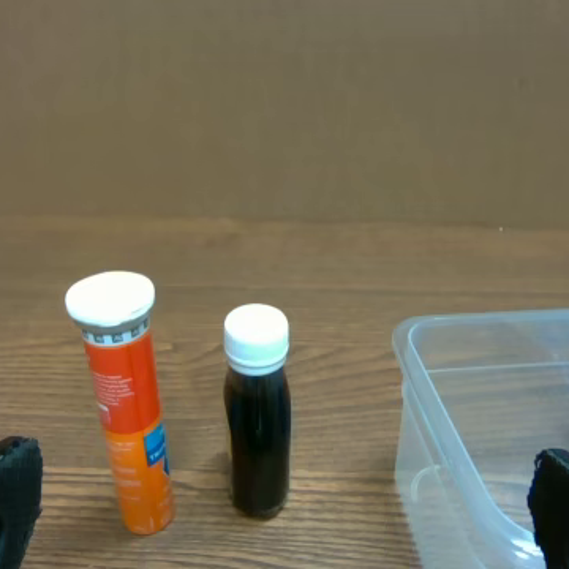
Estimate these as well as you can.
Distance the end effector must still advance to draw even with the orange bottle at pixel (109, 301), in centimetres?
Looks like 10.4 centimetres.
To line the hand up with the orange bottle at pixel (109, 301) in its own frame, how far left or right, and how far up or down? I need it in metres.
The gripper should go 0.067 metres to the left and 0.020 metres down.
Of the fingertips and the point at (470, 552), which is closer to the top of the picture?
The fingertips are nearer the top of the picture than the point at (470, 552).
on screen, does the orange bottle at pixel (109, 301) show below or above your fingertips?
In the picture, the orange bottle at pixel (109, 301) is above the fingertips.
